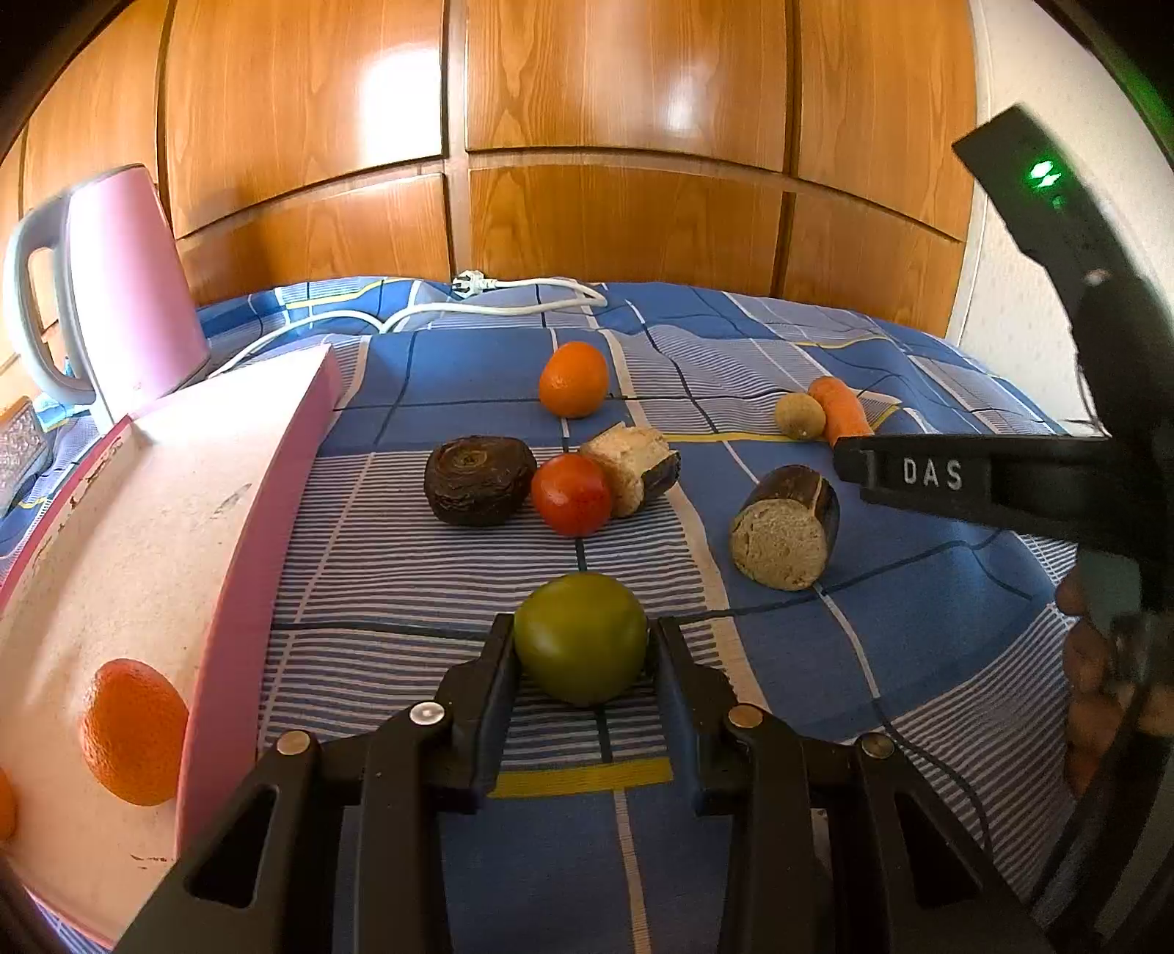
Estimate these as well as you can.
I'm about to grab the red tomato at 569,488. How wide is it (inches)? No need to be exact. About 1 inch, judging by the image.
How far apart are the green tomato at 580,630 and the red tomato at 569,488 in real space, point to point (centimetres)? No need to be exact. Close to 6 centimetres.
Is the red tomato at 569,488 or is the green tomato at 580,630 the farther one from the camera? The red tomato, it's more distant.
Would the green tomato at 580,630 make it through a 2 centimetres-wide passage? no
